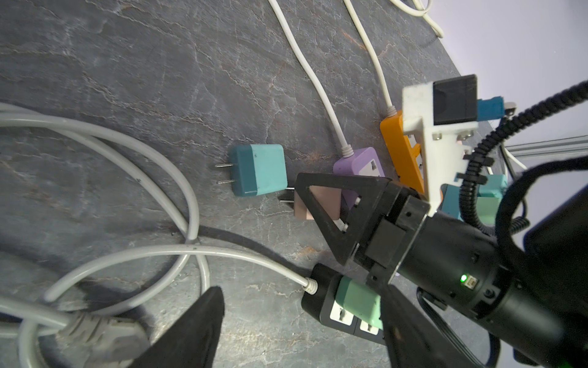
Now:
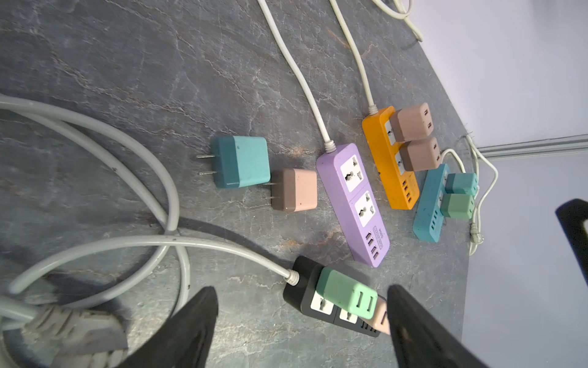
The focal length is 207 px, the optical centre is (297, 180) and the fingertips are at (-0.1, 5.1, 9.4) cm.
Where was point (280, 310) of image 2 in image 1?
[298, 319]
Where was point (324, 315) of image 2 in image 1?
[344, 325]
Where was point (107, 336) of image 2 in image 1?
[133, 343]
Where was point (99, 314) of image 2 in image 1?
[126, 321]
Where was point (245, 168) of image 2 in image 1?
[262, 176]
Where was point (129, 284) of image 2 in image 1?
[153, 292]
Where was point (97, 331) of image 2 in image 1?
[124, 338]
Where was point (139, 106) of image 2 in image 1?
[161, 118]
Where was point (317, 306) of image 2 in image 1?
[336, 316]
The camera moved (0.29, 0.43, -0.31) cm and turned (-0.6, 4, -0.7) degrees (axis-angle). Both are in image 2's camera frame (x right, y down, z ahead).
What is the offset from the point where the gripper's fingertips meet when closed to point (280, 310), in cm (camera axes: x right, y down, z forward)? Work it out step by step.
In image 1: (298, 319)
Lens distortion: small
Corrected for the turn = (298, 319) rotated by (0.6, -4, 0.7) degrees = (282, 316)
Disparity in y = 316 − 310 = 6 px, too small to triangulate
Depth by eye ≈ 22.8 cm
Right of the camera ≈ -1.9 cm
Down from the camera ≈ 13.4 cm
From the fingertips = (right, down, depth) − fingertips = (-1.9, 13.4, 22.8) − (-0.1, 5.1, 9.4) = (-1.8, 8.3, 13.4) cm
If I closed now, would that point be between the fingertips? no
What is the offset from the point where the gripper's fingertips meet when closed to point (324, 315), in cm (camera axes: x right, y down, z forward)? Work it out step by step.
In image 1: (344, 325)
Lens distortion: small
Corrected for the turn = (344, 325) rotated by (0.6, -4, 0.7) degrees = (327, 320)
Disparity in y = 320 − 315 = 5 px, too small to triangulate
Depth by eye ≈ 22.4 cm
Right of the camera ≈ 2.9 cm
Down from the camera ≈ 13.6 cm
From the fingertips = (right, down, depth) − fingertips = (2.9, 13.6, 22.4) − (-0.1, 5.1, 9.4) = (3.0, 8.5, 13.0) cm
If I closed now, would that point be between the fingertips? no
